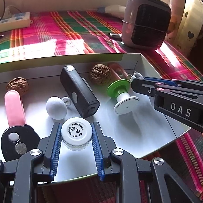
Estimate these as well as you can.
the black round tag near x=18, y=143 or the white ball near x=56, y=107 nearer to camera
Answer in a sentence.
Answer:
Weighing the black round tag near x=18, y=143 against the white ball near x=56, y=107 for camera distance, the nearer is the black round tag.
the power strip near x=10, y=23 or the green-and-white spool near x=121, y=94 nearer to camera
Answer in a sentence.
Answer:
Weighing the power strip near x=10, y=23 against the green-and-white spool near x=121, y=94 for camera distance, the nearer is the green-and-white spool.
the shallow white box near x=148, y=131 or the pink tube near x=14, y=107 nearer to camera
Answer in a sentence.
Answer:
Weighing the shallow white box near x=148, y=131 against the pink tube near x=14, y=107 for camera distance, the nearer is the pink tube.
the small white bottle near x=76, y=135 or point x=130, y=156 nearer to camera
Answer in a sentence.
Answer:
Weighing the small white bottle near x=76, y=135 against point x=130, y=156 for camera distance, the nearer is point x=130, y=156.
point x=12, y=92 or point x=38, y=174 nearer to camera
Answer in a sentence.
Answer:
Weighing point x=12, y=92 against point x=38, y=174 for camera distance, the nearer is point x=38, y=174.
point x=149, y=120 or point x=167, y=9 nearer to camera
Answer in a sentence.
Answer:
Weighing point x=149, y=120 against point x=167, y=9 for camera distance, the nearer is point x=149, y=120.
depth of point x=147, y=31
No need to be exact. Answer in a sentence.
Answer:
The distance from the camera to point x=147, y=31 comes out to 26 cm.
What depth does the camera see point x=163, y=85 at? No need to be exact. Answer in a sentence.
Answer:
The camera sees point x=163, y=85 at a depth of 13 cm.
